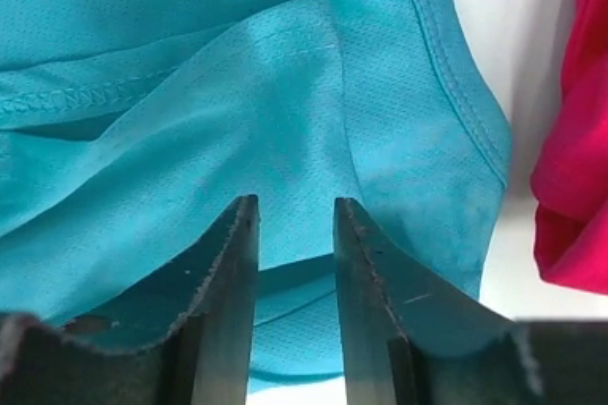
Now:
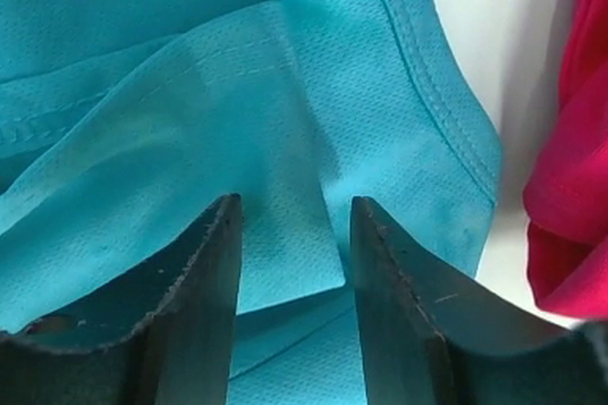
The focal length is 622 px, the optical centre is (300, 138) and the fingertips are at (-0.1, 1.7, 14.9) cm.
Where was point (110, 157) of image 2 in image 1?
[179, 120]
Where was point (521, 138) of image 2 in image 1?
[529, 126]
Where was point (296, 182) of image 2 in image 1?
[332, 152]
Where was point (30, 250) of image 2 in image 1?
[109, 198]
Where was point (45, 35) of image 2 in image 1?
[135, 16]
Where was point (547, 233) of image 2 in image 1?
[549, 210]
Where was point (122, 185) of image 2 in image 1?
[188, 147]
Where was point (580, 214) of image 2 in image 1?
[577, 192]
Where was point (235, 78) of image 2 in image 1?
[287, 58]
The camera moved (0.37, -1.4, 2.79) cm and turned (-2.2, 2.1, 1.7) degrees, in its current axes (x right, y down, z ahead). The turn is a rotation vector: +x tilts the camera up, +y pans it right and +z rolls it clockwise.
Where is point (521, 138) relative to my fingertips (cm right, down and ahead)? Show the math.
Match in image 1: (529, 126)
Lens distortion: small
Without the rotation = (529, 126) rotated by (2.2, -2.1, -1.7) degrees = (503, 96)
Disparity in y = 96 − 138 = -42 px
Pixels from centre = 96 − 138 = -42 px
Depth = (focal length × move down − pixels from centre × move ahead) ÷ disparity = (622 × (-1.4) − (-42) × 2.79) ÷ (-42) = (-870.8 − (-117.18)) ÷ (-42) = -753.62 ÷ (-42) = 17.9 cm
Right of the camera = (x − centre x) × depth ÷ focal length = (521 − 300) × 17.9 ÷ 622 = 6.4 cm
Down from the camera = (y − centre y) × depth ÷ focal length = (138 − 138) × 17.9 ÷ 622 = 0.0 cm
From the fingertips = (right, down, depth) − fingertips = (6.4, 0.0, 17.9) − (-0.1, 1.7, 14.9) = (6.5, -1.7, 3.0) cm
Between the fingers? no
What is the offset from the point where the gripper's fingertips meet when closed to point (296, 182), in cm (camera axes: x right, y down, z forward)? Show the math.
Match in image 1: (332, 152)
Lens distortion: small
Without the rotation = (332, 152) rotated by (2.2, -2.1, -1.7) degrees = (309, 127)
Disparity in y = 127 − 182 = -55 px
Pixels from centre = 127 − 138 = -11 px
Depth = (focal length × move down − pixels from centre × move ahead) ÷ disparity = (622 × (-1.4) − (-11) × 2.79) ÷ (-55) = (-870.8 − (-30.69)) ÷ (-55) = -840.11 ÷ (-55) = 15.3 cm
Right of the camera = (x − centre x) × depth ÷ focal length = (296 − 300) × 15.3 ÷ 622 = -0.1 cm
Down from the camera = (y − centre y) × depth ÷ focal length = (182 − 138) × 15.3 ÷ 622 = 1.1 cm
From the fingertips = (right, down, depth) − fingertips = (-0.1, 1.1, 15.3) − (-0.1, 1.7, 14.9) = (0.0, -0.6, 0.4) cm
Between the fingers? maybe
